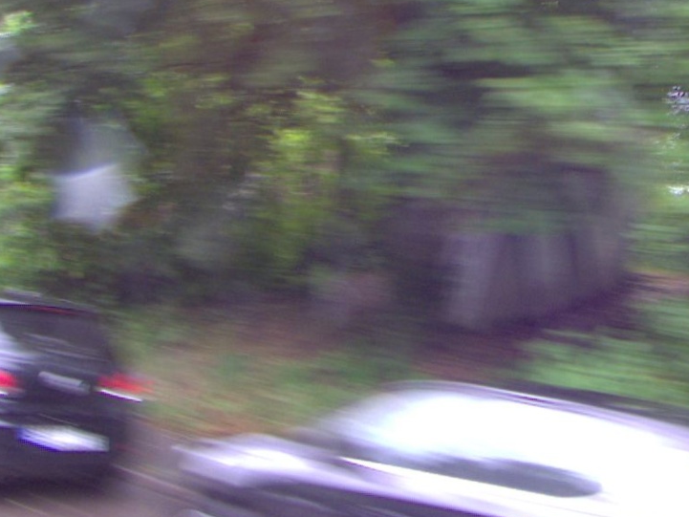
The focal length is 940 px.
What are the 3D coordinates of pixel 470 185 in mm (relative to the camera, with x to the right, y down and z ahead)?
(1214, -664, 9028)

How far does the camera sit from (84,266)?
51.5ft

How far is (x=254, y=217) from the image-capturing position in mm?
18708

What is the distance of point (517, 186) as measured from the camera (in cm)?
909

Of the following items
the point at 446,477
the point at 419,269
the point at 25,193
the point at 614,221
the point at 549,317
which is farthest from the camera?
the point at 25,193

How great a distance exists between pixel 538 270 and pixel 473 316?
1.18 metres

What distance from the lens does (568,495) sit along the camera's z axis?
3.64m

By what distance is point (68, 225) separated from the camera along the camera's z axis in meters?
15.3

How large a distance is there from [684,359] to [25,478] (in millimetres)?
5584

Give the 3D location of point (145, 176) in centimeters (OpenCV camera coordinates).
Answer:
(-318, -126, 1688)

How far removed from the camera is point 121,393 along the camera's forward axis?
25.0 feet

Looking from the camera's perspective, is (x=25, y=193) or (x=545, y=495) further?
(x=25, y=193)

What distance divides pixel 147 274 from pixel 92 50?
10002mm

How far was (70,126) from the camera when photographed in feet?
38.7

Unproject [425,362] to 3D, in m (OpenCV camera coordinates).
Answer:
(1.04, 1.26, 11.87)

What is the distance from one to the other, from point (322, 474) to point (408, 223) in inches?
291

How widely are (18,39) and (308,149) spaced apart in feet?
27.4

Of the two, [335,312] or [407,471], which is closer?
[407,471]

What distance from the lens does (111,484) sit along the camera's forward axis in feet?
26.4

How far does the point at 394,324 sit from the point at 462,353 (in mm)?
936

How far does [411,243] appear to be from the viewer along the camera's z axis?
11976 millimetres

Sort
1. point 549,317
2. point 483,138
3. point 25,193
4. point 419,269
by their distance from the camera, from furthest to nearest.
point 25,193
point 549,317
point 419,269
point 483,138
